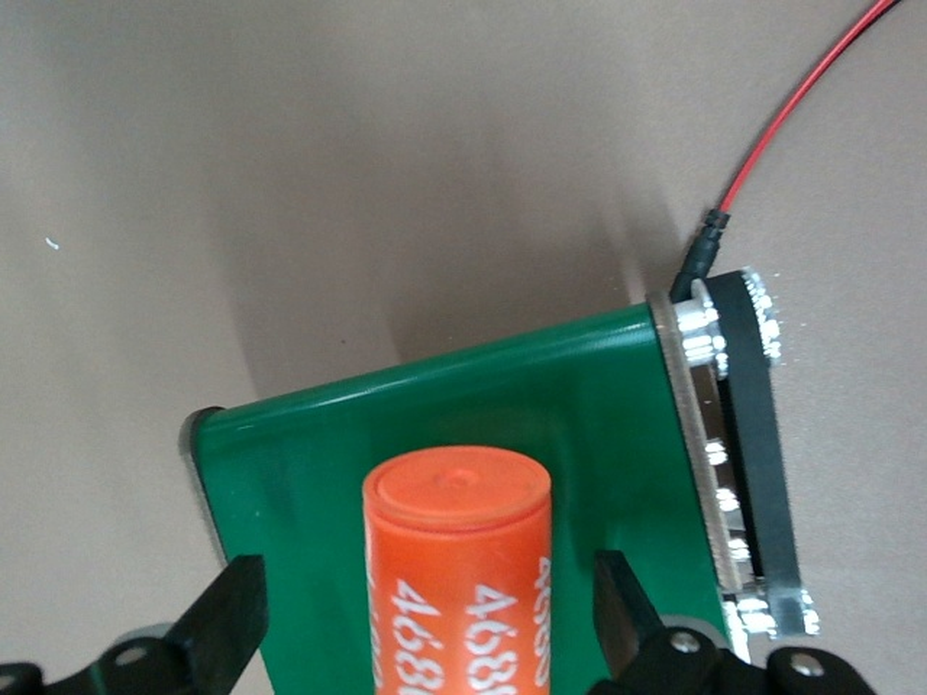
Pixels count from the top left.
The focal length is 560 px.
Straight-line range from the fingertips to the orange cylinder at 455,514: 2 inches.
